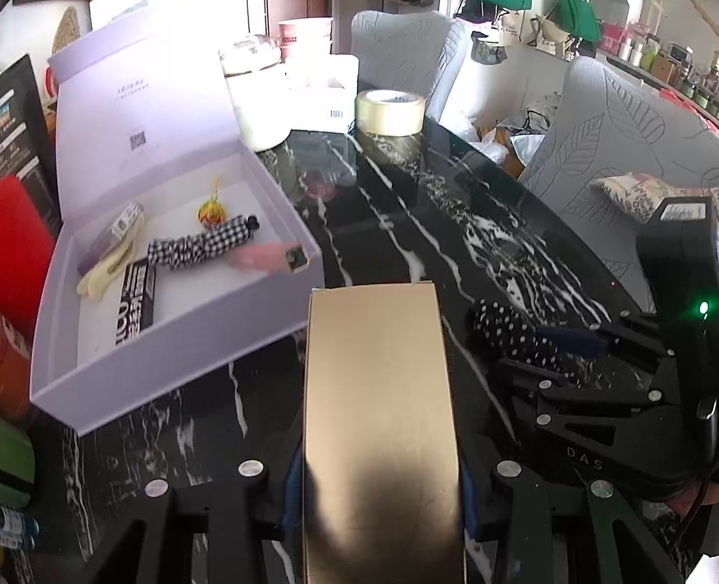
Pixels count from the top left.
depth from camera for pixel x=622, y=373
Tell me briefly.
Maybe 19.0 centimetres.

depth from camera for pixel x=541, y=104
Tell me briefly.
Maybe 149.4 centimetres.

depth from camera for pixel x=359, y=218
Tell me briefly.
Maybe 29.8 centimetres.

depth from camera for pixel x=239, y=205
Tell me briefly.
Maybe 31.3 centimetres.

